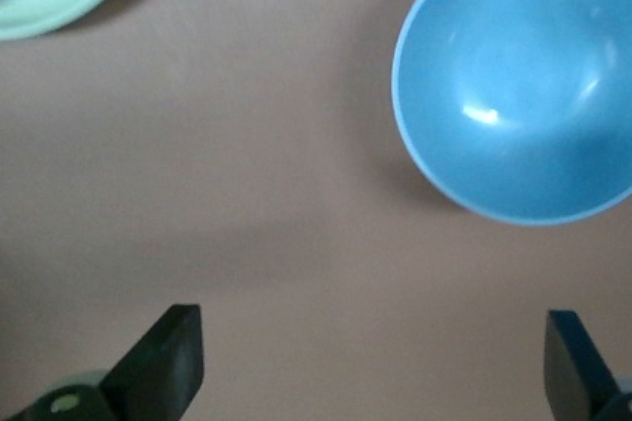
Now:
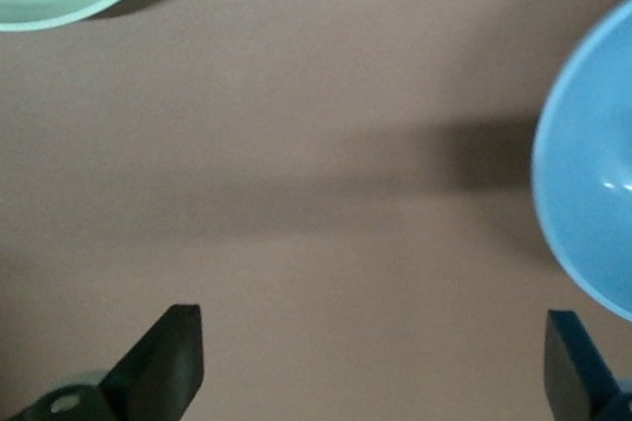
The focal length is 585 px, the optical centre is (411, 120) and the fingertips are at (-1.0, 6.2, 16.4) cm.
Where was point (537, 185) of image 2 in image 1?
[394, 109]
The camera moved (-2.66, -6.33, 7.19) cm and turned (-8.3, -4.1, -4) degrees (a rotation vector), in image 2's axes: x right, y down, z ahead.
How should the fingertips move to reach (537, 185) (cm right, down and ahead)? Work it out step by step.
Same point in image 1: (394, 109)
Lens distortion: small
With the camera's turn undone = (394, 109) rotated by (8.3, 4.1, 4) degrees = (440, 24)
Parallax in y = 24 - 185 = -161 px
Pixels from centre = 24 - 120 = -96 px
Depth = (focal length * move down - pixels from centre * move ahead) / parallax = (585 * (-6.33) - (-96) * 7.19) / (-161) = (-3703.05 - (-690.24)) / (-161) = -3012.81 / (-161) = 18.7 cm
Right of the camera = (x - centre x) * depth / focal length = (537 - 411) * 18.7 / 585 = 4.0 cm
Down from the camera = (y - centre y) * depth / focal length = (185 - 120) * 18.7 / 585 = 2.1 cm
From the fingertips = (right, down, depth) - fingertips = (4.0, 2.1, 18.7) - (-1.0, 6.2, 16.4) = (5.0, -4.1, 2.3) cm
If I closed now, would that point be between the fingertips? no
